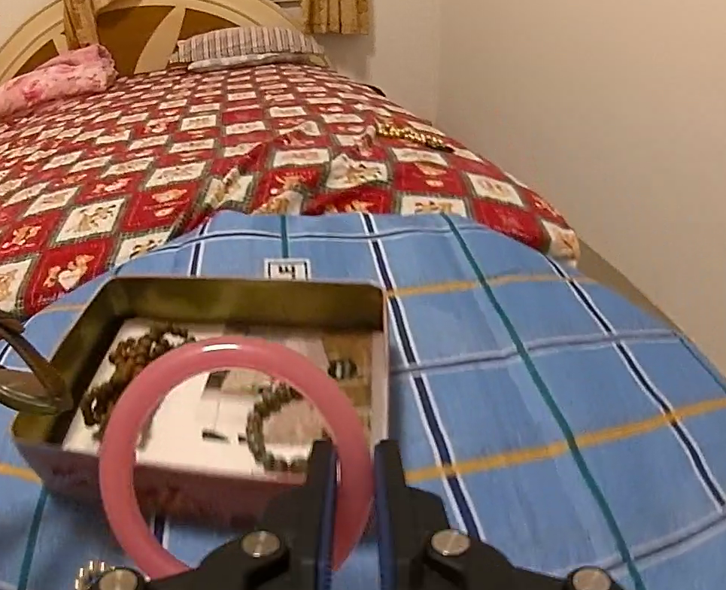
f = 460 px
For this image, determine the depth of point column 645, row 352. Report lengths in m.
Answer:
I'd say 0.292 m.
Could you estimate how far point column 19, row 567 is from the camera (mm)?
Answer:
About 157 mm.
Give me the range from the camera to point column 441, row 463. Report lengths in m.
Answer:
That's 0.233 m.
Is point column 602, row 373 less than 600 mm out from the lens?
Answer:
Yes
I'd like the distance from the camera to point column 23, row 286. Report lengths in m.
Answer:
0.389 m or so.
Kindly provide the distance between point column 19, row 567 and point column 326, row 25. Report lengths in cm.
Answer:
I get 230.6 cm.
